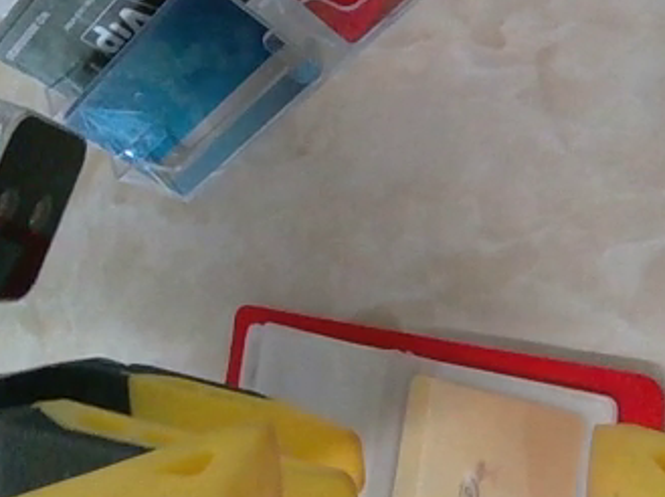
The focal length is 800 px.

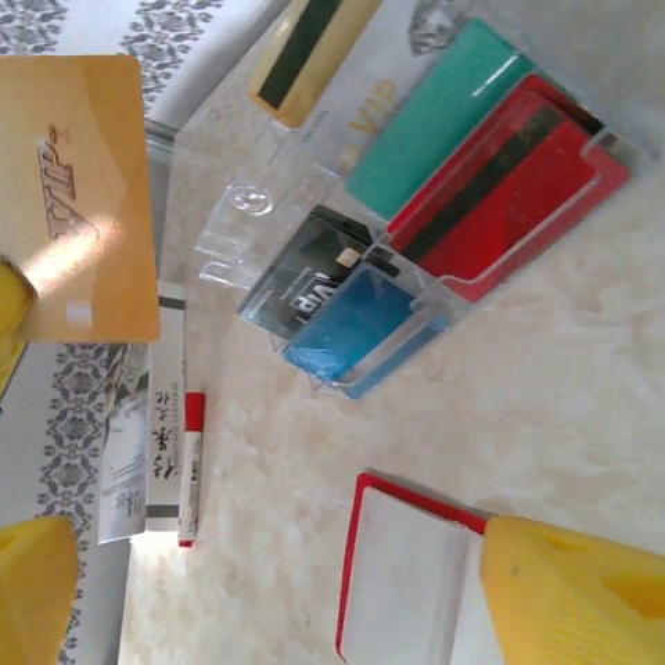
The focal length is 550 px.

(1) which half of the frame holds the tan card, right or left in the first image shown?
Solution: Right
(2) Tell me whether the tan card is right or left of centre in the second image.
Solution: Left
